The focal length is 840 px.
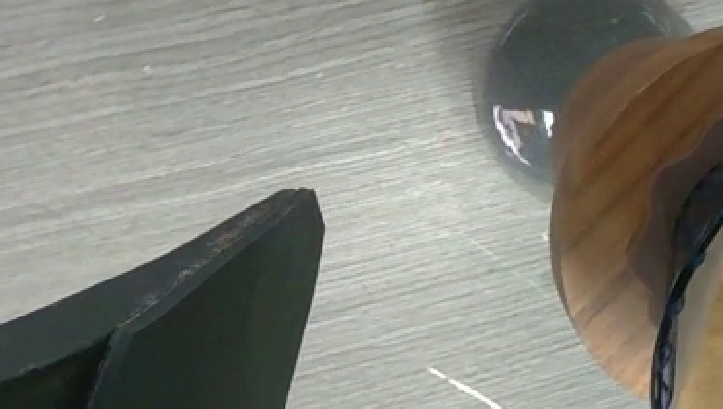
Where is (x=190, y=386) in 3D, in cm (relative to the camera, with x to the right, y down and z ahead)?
(-1.9, 2.1, 10.6)

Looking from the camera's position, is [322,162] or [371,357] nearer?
[322,162]

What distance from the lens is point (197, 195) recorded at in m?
0.330

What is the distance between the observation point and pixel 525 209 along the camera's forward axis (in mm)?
339

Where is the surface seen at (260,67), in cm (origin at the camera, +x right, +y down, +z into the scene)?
(-3.5, -5.0, 31.3)

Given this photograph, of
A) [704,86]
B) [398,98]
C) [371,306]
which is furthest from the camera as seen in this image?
[371,306]

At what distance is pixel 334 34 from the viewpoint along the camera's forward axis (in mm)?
310

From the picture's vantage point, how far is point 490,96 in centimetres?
32.0

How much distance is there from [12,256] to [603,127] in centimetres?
23.5

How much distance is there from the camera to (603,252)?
0.614 ft

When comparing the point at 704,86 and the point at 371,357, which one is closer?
the point at 704,86

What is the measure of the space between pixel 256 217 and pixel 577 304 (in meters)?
0.089

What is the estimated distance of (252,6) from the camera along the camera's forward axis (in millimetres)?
305

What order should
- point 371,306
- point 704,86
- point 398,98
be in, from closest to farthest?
point 704,86 < point 398,98 < point 371,306

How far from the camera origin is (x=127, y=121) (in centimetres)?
31.9

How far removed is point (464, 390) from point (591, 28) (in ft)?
0.535

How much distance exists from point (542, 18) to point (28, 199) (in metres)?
0.195

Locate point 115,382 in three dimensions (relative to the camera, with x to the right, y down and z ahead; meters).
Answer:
(-0.022, 0.017, 0.089)

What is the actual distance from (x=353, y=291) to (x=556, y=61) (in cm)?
12.1

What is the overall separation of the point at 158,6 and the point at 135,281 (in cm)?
21.3

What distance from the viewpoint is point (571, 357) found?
0.365 metres

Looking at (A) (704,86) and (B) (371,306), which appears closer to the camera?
(A) (704,86)

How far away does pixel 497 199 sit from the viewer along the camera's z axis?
0.337 meters
